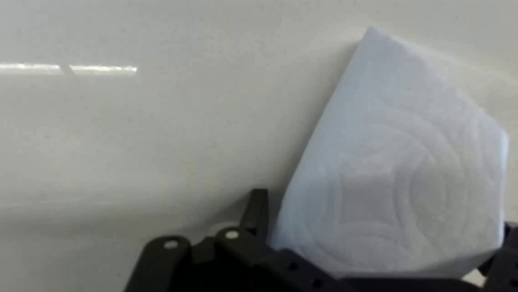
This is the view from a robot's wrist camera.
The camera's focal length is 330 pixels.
> In this picture, how far from the camera is the white paper towel at pixel (391, 206)? Round it. Reply in plain English.
The camera is 13 cm from the white paper towel at pixel (391, 206).
> Quick one: is the white paper towel at pixel (391, 206) under 5 cm wide?
no
